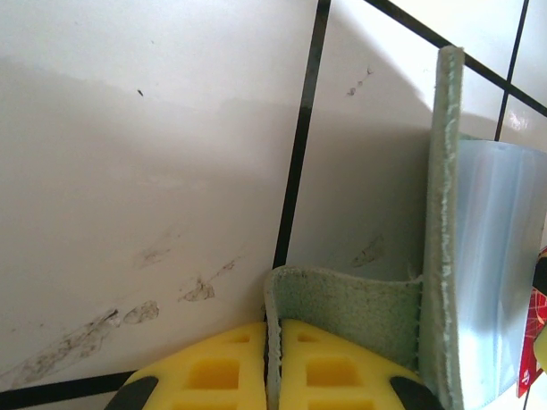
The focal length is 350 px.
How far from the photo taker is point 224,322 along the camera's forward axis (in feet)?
0.28

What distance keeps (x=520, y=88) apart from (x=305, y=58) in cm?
11.6

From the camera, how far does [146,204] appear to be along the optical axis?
7.0cm

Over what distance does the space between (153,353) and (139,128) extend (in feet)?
0.16

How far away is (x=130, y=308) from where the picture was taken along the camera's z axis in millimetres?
71

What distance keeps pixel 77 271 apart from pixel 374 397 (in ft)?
0.19

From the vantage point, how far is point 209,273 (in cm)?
8.0

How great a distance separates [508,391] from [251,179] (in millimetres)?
203

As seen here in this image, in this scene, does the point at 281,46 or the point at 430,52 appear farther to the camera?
the point at 430,52

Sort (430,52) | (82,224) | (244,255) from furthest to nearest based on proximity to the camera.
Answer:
(430,52) > (244,255) > (82,224)

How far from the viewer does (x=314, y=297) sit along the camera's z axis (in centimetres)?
9.6

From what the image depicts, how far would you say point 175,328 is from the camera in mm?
78

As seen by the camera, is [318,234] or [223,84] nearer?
[223,84]

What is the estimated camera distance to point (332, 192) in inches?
3.87

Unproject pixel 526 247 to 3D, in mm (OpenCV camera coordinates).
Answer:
(102, 17, 143)

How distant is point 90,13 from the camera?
0.06 meters

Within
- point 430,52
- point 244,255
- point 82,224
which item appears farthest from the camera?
point 430,52

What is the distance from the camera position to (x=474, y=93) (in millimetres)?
131

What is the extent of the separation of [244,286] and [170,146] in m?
0.04

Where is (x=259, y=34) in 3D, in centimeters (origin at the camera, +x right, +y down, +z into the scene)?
(-0.3, -3.8, 7.9)

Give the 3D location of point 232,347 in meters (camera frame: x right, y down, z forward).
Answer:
(-0.009, 0.030, 0.073)

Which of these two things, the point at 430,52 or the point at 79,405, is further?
the point at 430,52

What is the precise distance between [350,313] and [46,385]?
7.1cm
